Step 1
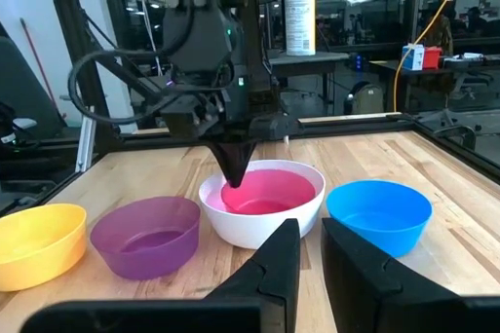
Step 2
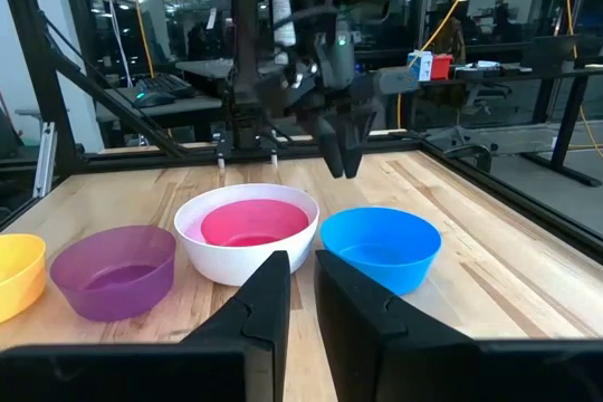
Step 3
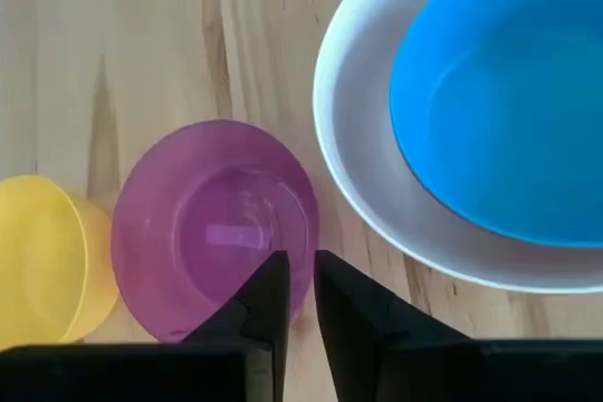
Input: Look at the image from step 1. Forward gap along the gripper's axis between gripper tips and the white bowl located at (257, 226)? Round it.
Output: Estimated 19 cm.
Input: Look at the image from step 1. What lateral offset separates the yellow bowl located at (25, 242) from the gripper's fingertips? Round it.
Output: Looks like 33 cm left.
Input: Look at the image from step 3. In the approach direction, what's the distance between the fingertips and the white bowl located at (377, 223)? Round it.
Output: 3 cm or so.
